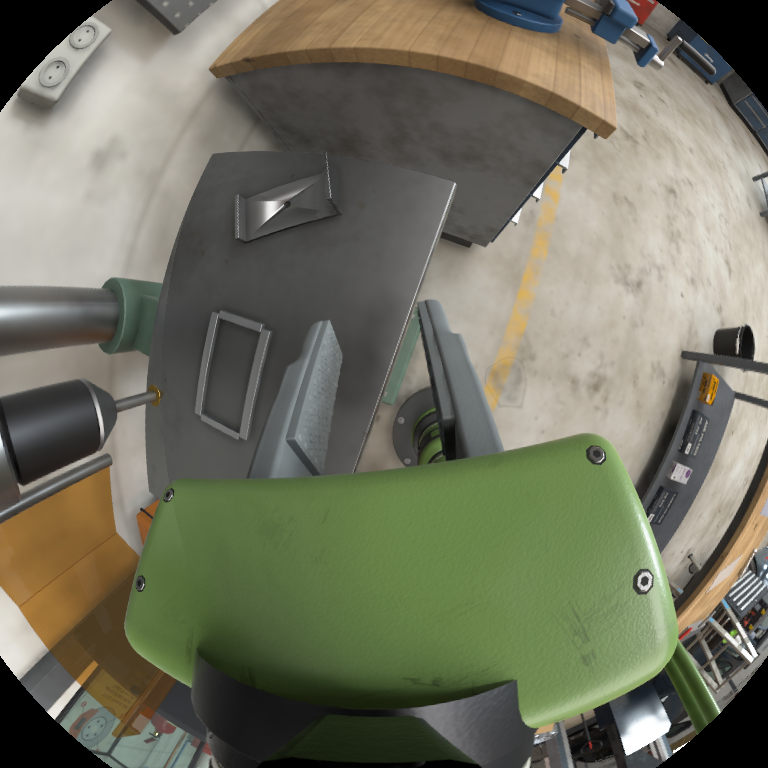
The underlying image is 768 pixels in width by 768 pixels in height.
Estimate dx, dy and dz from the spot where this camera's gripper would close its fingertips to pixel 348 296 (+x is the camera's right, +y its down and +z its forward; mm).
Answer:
(-27, -40, 86)

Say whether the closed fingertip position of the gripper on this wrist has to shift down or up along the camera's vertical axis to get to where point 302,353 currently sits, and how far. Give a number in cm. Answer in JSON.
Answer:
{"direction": "down", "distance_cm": 2.1}

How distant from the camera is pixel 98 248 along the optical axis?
0.287 m

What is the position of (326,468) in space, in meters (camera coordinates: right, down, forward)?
(-0.055, 0.080, 0.258)

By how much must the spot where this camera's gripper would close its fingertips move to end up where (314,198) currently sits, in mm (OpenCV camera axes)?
(-59, -134, 70)

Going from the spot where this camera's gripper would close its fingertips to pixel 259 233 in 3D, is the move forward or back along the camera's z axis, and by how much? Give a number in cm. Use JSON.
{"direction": "forward", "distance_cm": 8.1}

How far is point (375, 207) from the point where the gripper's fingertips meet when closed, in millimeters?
138

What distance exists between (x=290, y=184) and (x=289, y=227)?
48 millimetres

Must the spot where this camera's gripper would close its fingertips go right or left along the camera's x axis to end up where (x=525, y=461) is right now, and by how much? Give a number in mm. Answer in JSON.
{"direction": "right", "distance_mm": 28}

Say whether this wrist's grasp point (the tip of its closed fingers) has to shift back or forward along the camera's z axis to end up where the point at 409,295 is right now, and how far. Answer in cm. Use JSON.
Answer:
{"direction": "forward", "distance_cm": 8.1}

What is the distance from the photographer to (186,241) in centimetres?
23.6

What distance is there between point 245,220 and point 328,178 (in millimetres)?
100

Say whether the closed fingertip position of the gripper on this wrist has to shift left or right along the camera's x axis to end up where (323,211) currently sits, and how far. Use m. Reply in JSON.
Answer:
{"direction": "left", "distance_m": 0.050}

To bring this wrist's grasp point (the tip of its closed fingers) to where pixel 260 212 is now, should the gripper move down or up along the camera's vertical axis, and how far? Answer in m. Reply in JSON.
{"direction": "up", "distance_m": 0.131}

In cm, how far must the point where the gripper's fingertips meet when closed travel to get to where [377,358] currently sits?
9.3

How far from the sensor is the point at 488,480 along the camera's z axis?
4.3 centimetres

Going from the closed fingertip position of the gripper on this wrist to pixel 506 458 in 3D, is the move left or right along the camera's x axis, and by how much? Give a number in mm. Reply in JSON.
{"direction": "right", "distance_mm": 25}

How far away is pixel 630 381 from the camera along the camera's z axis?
103.6 centimetres

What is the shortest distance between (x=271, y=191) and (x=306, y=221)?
5.7 centimetres

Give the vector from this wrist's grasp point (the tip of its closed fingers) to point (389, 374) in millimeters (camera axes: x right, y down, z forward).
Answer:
(8, 25, 96)
